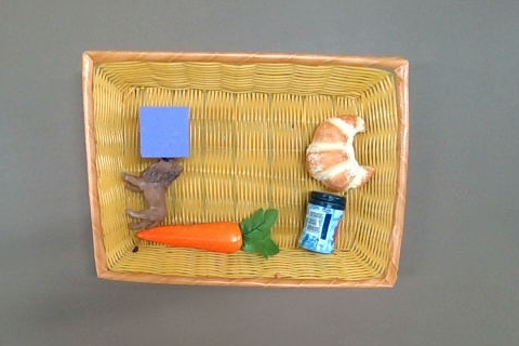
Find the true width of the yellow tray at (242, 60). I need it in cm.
39.3 centimetres
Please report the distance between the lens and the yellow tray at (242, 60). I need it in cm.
49.2 centimetres
